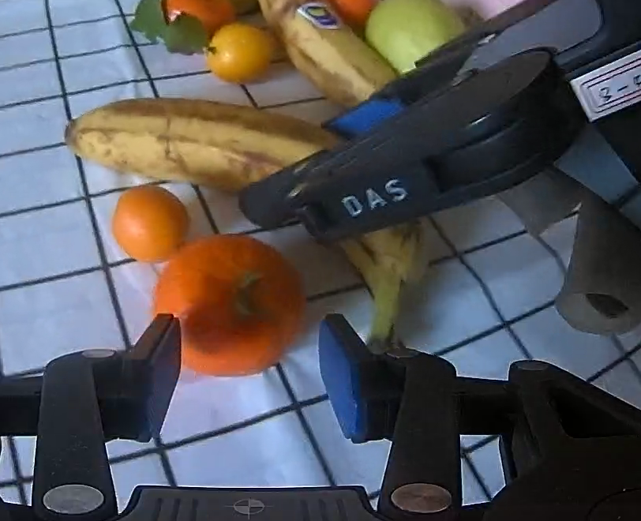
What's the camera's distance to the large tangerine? About 17.6 centimeters
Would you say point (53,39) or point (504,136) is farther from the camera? Point (53,39)
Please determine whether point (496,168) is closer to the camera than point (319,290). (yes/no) Yes
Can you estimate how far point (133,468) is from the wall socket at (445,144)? Not in the image
